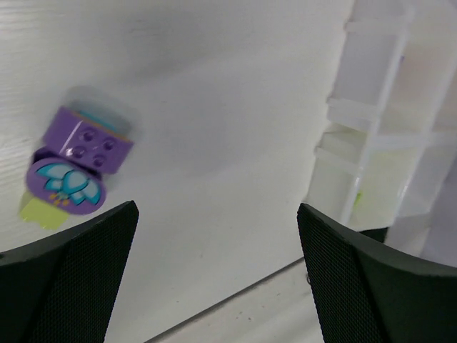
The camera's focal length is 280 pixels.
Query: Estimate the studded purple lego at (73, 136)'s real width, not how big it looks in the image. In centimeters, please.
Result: 3.5
